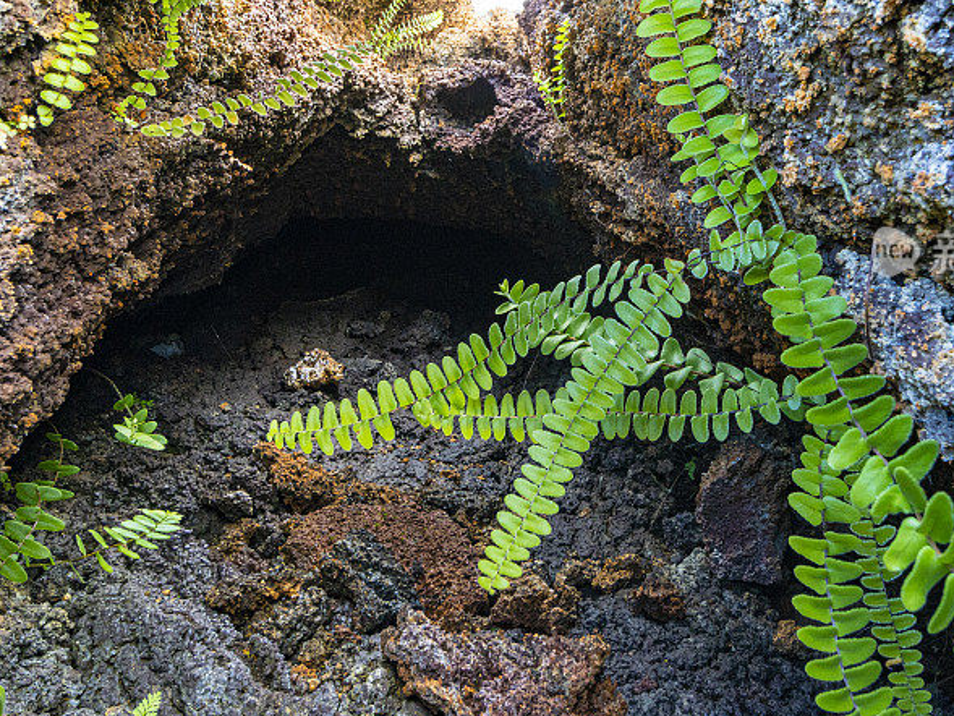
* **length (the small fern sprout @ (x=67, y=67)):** 10.0 cm.
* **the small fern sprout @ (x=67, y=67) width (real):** 3.6 cm.
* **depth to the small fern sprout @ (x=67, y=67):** 75.0 cm.
